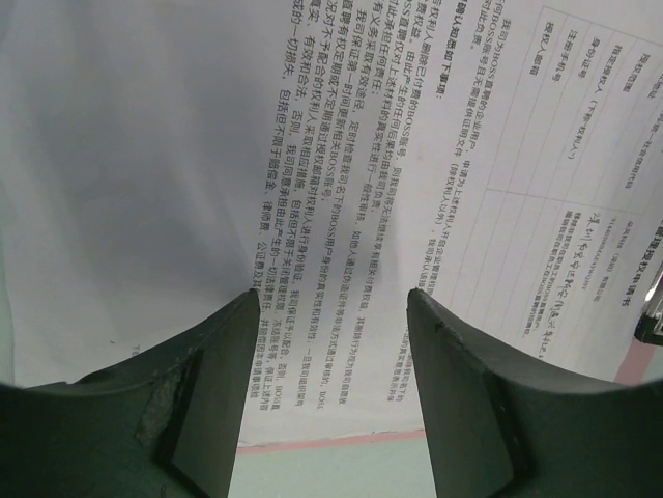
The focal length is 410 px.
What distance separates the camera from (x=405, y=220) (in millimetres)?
162

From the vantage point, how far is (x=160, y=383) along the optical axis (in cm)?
7.1

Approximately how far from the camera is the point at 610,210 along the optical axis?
0.188 m

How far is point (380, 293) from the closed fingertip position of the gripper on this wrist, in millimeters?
30

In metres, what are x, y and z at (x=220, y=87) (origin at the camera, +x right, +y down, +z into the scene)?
(-0.037, -0.053, 0.129)

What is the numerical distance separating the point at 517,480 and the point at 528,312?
14.5cm

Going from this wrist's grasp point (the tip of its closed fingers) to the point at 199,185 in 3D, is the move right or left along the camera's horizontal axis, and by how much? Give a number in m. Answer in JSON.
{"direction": "left", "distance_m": 0.045}

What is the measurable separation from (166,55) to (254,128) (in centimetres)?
3.3

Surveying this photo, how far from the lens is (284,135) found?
0.139 meters

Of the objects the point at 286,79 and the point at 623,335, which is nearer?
the point at 286,79

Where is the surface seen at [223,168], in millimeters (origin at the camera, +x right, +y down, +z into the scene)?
(-38, -29, 138)

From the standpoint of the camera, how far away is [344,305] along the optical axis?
6.66 inches

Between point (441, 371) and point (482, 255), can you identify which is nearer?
point (441, 371)

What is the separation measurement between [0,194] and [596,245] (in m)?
0.240

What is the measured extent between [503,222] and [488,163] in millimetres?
28

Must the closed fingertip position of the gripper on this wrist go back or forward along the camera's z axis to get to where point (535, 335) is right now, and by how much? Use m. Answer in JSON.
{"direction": "forward", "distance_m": 0.053}

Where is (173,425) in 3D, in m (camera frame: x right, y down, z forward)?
(-0.030, 0.033, 0.076)

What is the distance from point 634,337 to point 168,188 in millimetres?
252

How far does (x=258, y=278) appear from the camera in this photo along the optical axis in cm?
15.5

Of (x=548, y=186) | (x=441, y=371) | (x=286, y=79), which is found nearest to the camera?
(x=441, y=371)

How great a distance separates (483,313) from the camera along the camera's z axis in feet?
0.617

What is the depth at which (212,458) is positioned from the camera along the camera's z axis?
9.9 centimetres

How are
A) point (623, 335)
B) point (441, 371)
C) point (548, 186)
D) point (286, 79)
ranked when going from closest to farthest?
1. point (441, 371)
2. point (286, 79)
3. point (548, 186)
4. point (623, 335)

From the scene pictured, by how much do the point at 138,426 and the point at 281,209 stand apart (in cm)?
9.6

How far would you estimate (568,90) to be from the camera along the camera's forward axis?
16.0cm

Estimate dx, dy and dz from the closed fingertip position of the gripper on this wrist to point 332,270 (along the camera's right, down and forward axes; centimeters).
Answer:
(0.1, -1.1, 1.2)
